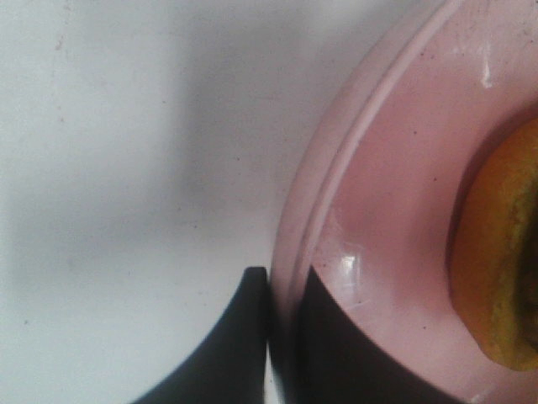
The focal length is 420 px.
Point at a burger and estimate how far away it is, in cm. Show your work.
Position in the image: (504, 252)
Edges: (493, 151), (493, 360)
Size in pixels = 360 - 151 = 209 px
Real size ≈ 6.9 cm
Depth = focal length · real size / size in pixels = 420 · 6.9 / 209 = 13.9 cm
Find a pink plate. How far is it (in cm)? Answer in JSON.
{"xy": [395, 210], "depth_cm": 13.5}
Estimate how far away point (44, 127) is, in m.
0.133
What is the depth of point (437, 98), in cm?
12.8
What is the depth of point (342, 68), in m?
0.166
